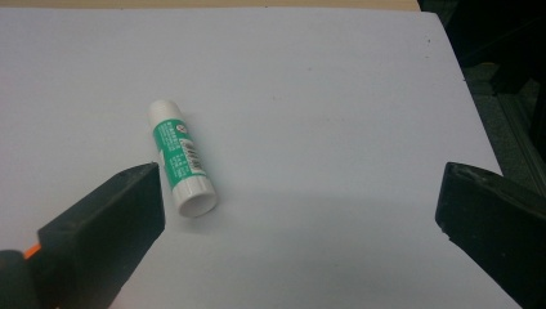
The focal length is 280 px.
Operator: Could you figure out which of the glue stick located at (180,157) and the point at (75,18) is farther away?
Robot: It's the point at (75,18).
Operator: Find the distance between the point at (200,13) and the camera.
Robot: That's 35.3 cm.
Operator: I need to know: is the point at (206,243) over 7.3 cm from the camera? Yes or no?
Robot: Yes
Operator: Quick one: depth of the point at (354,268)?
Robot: The point at (354,268) sits about 15.7 cm away.
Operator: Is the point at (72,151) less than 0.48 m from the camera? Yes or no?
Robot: Yes
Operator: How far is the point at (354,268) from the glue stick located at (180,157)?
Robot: About 12.5 cm.
